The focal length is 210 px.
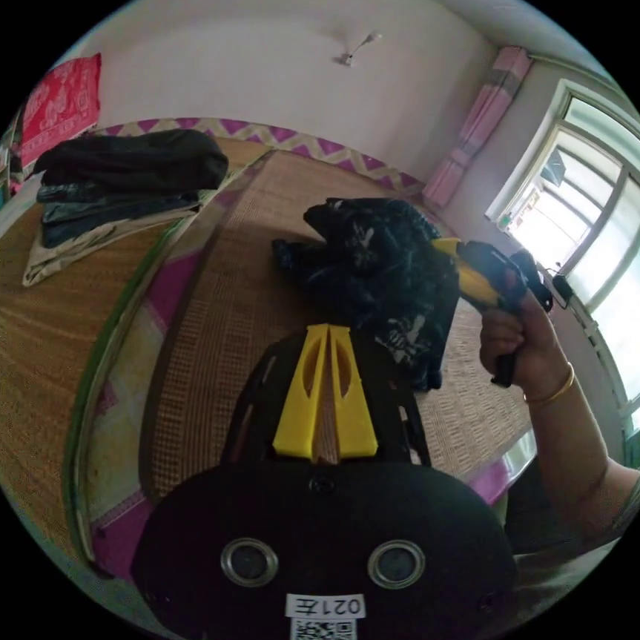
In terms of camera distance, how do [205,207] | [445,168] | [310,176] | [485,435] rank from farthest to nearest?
[445,168], [310,176], [205,207], [485,435]

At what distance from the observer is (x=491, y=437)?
27.7 centimetres

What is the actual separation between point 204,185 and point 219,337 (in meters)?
0.282

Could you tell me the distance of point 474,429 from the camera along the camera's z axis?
11.07 inches

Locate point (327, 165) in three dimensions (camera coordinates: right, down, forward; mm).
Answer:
(41, -1104, 1257)

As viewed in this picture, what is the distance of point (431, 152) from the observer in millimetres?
1302

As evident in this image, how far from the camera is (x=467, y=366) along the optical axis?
37.6 cm

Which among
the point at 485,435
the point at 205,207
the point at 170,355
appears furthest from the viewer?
the point at 205,207

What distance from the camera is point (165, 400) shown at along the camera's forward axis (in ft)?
0.589

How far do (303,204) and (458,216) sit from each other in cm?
137.4

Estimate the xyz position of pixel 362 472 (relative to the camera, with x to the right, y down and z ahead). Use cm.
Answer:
(1.1, 4.2, 4.7)

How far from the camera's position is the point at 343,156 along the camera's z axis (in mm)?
1348

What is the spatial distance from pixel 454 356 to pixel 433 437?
199mm

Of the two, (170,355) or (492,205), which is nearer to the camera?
(170,355)

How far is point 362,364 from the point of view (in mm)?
91

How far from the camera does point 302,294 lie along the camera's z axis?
33.8 cm

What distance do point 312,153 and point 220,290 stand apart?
1.592 metres

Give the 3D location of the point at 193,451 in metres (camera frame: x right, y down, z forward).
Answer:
(-0.127, 0.129, 0.161)

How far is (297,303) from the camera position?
0.323 m

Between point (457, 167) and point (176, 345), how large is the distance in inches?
77.77

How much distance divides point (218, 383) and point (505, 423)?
21.68 inches

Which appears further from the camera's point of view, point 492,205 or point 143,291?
point 492,205

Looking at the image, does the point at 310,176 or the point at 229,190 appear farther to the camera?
the point at 310,176
